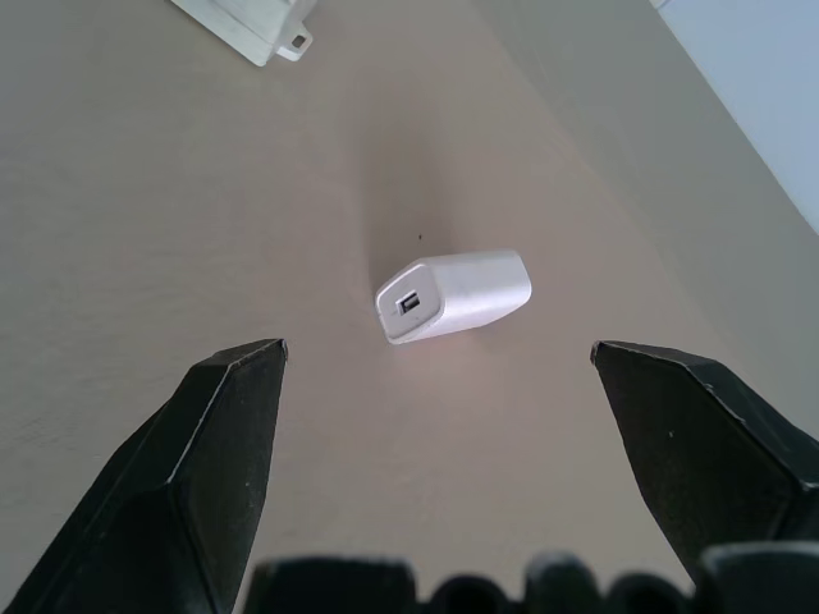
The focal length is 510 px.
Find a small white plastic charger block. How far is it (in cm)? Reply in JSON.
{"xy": [454, 298], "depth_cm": 17.3}
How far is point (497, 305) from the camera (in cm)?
18.7
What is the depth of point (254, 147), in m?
0.203
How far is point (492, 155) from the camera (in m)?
0.303
